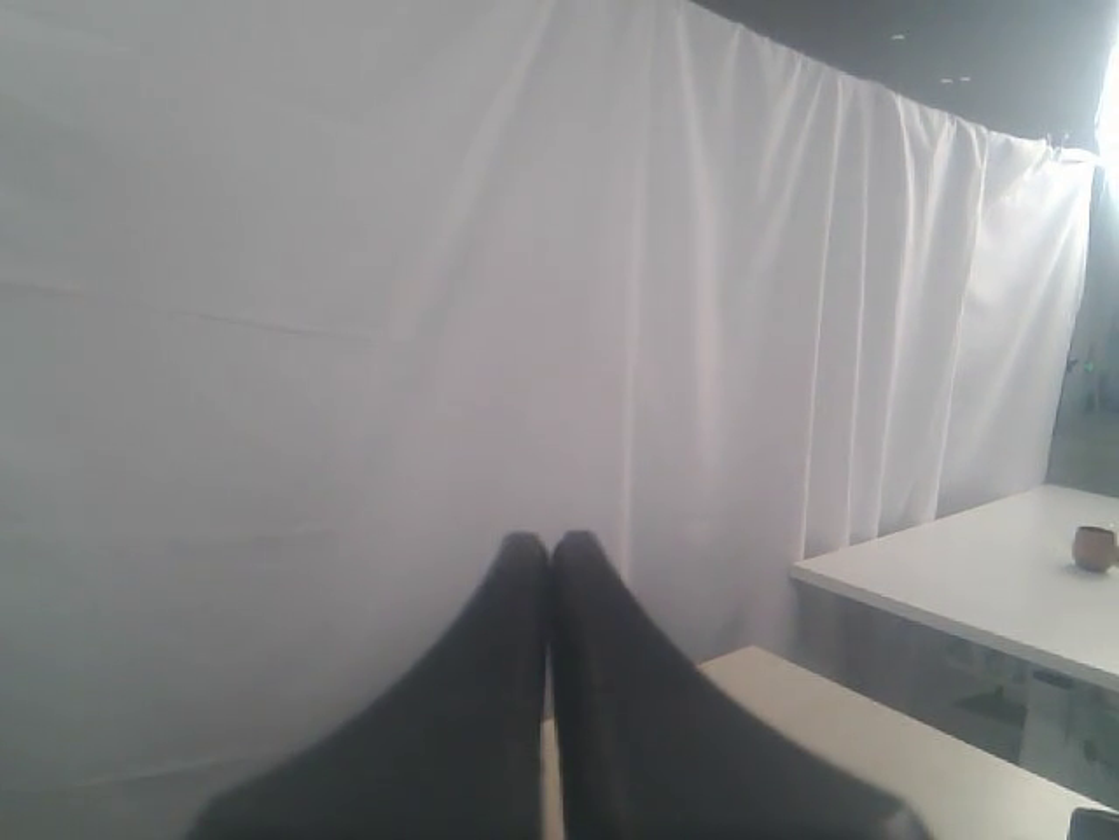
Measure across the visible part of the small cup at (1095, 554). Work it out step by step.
True size ≈ 8.7 cm
Edge pixels: (1095, 525), (1095, 573)
Apparent size = 573 − 525 = 48 px
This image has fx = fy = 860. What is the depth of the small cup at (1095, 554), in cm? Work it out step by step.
Distance = focal length × true size ÷ apparent size = 860 × 8.7 ÷ 48 = 155.9 cm
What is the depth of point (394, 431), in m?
1.002
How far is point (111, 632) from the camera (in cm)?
86.1
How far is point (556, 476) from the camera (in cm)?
117.1
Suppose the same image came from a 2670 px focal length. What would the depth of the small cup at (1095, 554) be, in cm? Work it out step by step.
Distance = focal length × true size ÷ apparent size = 2670 × 8.7 ÷ 48 = 483.9 cm
